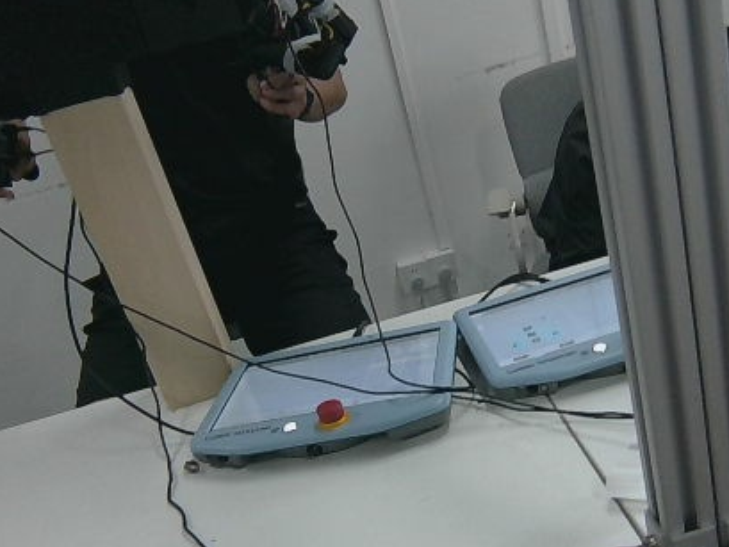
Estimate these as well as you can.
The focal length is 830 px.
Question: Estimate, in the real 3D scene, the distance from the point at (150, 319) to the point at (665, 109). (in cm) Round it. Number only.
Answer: 68

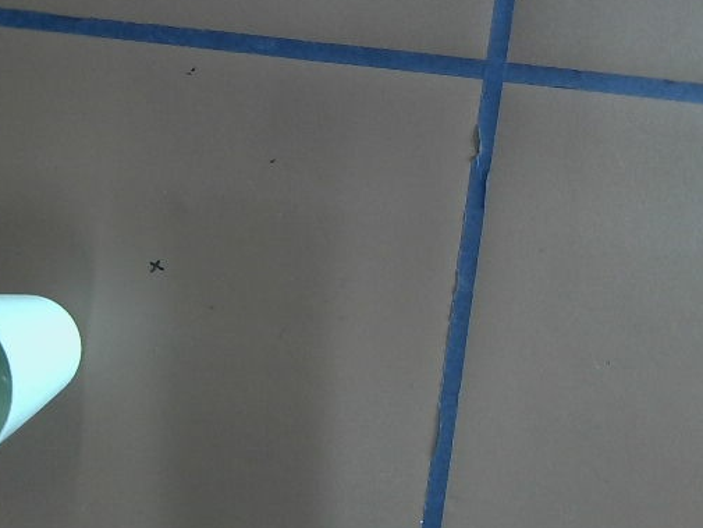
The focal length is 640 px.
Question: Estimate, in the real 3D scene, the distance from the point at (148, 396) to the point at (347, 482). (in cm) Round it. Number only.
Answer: 12

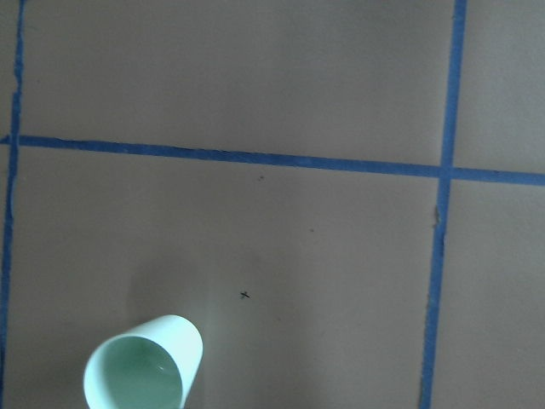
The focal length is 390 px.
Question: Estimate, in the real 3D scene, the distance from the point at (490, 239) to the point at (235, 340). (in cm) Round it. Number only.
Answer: 24

